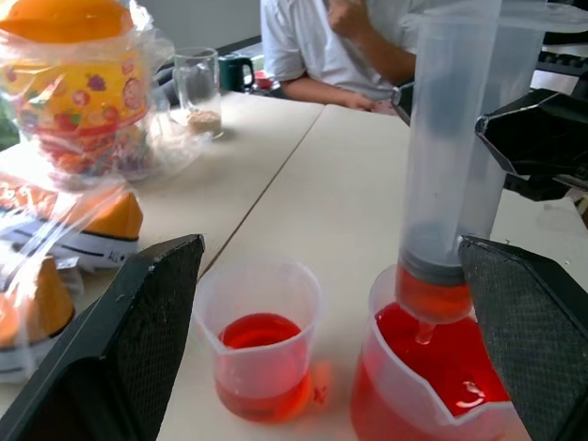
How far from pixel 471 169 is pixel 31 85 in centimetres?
41.1

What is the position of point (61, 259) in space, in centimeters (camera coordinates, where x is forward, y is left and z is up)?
(28.7, 18.1, -3.0)

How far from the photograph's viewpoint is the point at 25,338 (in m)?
0.24

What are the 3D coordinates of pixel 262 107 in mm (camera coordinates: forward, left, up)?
(708, 59, 214)

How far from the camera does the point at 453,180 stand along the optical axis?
0.13m

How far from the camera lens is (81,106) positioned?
0.38m

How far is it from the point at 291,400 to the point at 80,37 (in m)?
0.38

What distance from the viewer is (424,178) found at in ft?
0.45

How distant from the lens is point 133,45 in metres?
0.41

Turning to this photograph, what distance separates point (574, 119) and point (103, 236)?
1.026 ft

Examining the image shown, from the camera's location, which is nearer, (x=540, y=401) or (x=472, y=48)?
(x=540, y=401)

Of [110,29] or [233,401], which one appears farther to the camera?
[110,29]

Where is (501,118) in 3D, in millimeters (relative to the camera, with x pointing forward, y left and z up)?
(110, -62, 31)

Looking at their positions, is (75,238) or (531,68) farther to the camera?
(75,238)

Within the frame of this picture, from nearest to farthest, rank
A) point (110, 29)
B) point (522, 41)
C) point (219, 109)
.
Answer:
point (522, 41) < point (110, 29) < point (219, 109)

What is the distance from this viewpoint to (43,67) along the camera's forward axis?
353 millimetres

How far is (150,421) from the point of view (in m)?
0.07

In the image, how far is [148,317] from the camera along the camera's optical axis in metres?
0.07

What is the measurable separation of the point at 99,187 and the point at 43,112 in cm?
13.2

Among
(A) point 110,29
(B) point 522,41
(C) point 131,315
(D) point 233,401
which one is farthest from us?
(A) point 110,29

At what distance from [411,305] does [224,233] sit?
25.9 cm

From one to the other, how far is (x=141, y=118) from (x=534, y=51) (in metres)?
0.43

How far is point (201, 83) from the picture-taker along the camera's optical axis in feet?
1.79
